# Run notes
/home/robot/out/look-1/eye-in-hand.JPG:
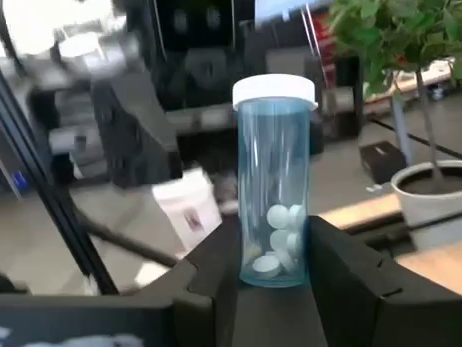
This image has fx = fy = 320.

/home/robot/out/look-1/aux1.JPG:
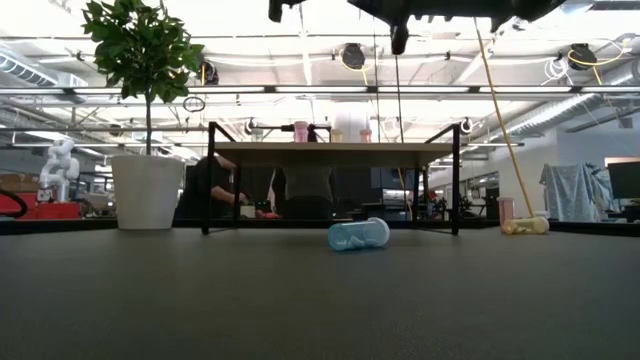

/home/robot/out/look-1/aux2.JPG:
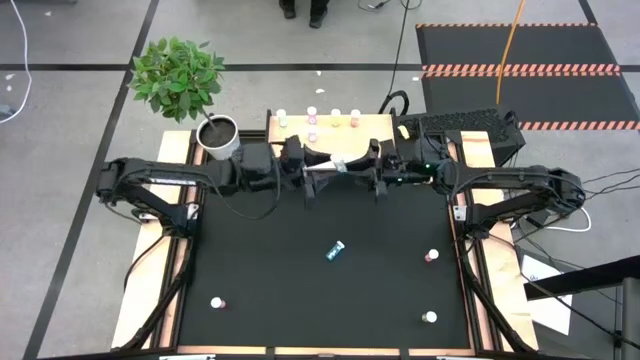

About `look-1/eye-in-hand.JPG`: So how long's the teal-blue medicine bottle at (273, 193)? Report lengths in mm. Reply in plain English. 58 mm.
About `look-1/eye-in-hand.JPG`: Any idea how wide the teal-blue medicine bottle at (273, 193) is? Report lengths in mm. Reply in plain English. Around 21 mm, I'd say.
